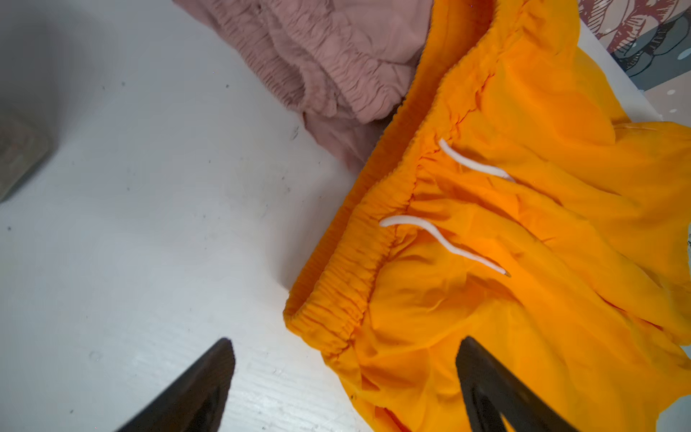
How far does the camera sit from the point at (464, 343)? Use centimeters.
Roughly 8.7 cm.
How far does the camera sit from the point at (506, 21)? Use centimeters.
Roughly 18.1 cm.
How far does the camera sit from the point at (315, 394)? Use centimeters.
Roughly 18.7 cm.
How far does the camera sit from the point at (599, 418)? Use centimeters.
Roughly 22.6 cm.
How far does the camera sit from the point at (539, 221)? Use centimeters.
Roughly 21.8 cm.
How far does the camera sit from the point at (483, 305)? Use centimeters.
Roughly 18.9 cm.
